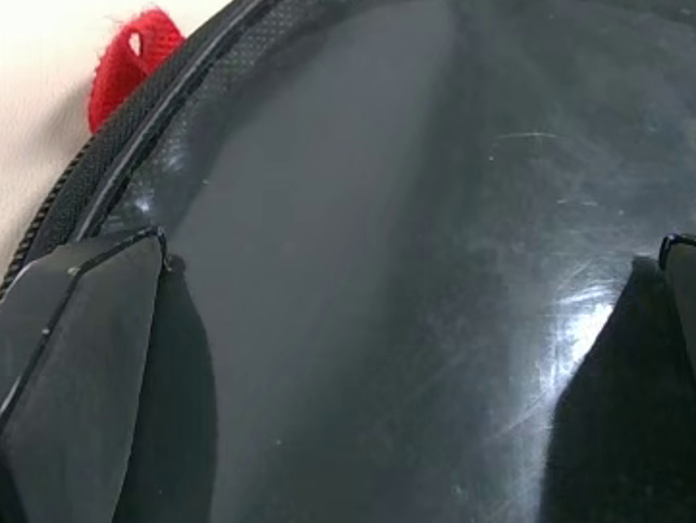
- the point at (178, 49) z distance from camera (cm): 11
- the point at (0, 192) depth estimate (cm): 12
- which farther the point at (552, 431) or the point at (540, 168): point at (540, 168)
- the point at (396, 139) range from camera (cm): 12
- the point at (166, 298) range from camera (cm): 10
